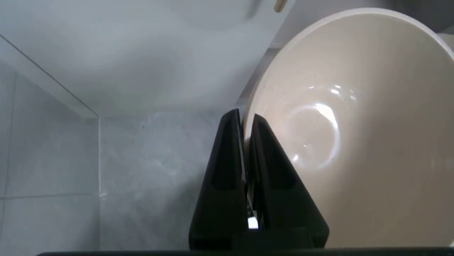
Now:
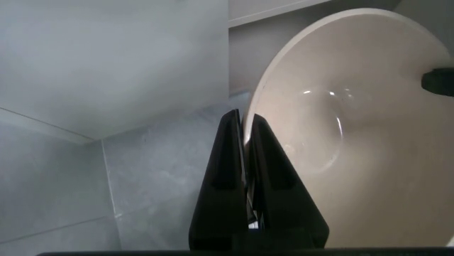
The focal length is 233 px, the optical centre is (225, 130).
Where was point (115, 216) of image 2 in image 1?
[100, 195]
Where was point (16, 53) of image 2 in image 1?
[89, 28]
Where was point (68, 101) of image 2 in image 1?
[101, 76]
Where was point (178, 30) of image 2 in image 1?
[228, 40]
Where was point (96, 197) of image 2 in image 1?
[87, 173]
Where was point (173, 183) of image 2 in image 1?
[163, 172]
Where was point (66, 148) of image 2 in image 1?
[72, 120]
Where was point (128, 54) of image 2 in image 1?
[177, 49]
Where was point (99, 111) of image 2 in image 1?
[121, 91]
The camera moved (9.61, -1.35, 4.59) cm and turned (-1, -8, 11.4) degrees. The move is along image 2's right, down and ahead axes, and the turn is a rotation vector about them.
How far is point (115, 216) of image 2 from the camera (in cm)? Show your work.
Same point in image 1: (100, 195)
Lens distortion: small
Without the rotation = (100, 195) rotated by (1, 8, -11.4) degrees = (153, 206)
Shift in x = 153 - 115 = 38 px
Pixels from centre = 153 - 225 = -72 px
Depth = (focal length * move right - pixels from centre * move ahead) / shift = (233 * 9.61 - (-72) * 4.59) / 38 = (2239.13 - (-330.48)) / 38 = 2569.61 / 38 = 67.6 cm
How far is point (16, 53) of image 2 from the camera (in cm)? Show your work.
Same point in image 1: (89, 28)
Lens distortion: small
Without the rotation = (89, 28) rotated by (1, 8, -11.4) degrees = (113, 55)
Shift in x = 113 - 16 = 97 px
Pixels from centre = 113 - 225 = -112 px
Depth = (focal length * move right - pixels from centre * move ahead) / shift = (233 * 9.61 - (-112) * 4.59) / 97 = (2239.13 - (-514.08)) / 97 = 2753.21 / 97 = 28.4 cm
